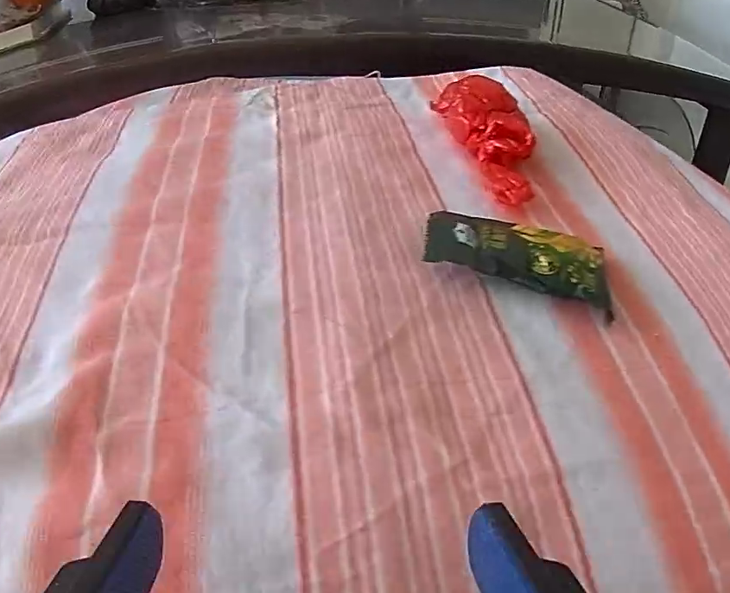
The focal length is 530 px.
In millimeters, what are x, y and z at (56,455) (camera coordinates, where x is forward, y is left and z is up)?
(143, 98, -49)

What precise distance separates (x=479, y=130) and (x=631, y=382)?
170 millimetres

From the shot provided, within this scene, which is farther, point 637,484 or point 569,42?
point 569,42

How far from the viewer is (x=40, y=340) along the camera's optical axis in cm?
18.0

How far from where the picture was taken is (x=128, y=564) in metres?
0.08

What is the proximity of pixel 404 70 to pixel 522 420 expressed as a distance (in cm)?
34.9

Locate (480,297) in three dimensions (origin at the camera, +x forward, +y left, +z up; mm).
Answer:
(210, -46, 0)

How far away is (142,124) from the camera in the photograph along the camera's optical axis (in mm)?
328

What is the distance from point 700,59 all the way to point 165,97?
2.240 feet

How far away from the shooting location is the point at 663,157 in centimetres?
32.2

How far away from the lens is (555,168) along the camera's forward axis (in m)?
0.30

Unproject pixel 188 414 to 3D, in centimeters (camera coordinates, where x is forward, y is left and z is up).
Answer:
(16.0, 5.6, -3.7)

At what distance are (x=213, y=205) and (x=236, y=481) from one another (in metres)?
0.15

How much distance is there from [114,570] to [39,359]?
12.7cm

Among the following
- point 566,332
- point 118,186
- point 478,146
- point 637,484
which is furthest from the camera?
point 478,146

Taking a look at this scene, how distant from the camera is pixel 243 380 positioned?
172 millimetres

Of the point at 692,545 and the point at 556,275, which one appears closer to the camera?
the point at 692,545

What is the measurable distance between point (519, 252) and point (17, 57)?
1.856 ft

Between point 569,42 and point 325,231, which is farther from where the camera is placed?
point 569,42

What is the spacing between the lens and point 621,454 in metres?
0.16

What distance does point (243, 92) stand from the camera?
0.37 m

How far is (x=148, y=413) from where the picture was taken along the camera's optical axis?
159 millimetres

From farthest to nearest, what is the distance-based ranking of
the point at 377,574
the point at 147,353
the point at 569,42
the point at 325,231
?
the point at 569,42
the point at 325,231
the point at 147,353
the point at 377,574
